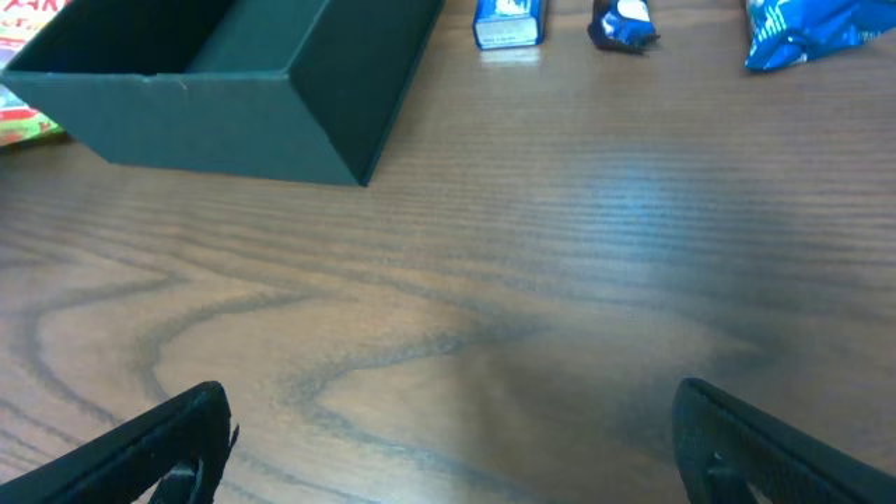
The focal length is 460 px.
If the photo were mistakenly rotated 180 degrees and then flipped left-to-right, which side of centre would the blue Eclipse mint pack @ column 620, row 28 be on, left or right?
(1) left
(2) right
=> (2)
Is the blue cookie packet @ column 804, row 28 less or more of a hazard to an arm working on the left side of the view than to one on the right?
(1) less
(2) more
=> (1)
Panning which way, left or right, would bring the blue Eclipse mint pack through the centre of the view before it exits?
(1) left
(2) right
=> (2)
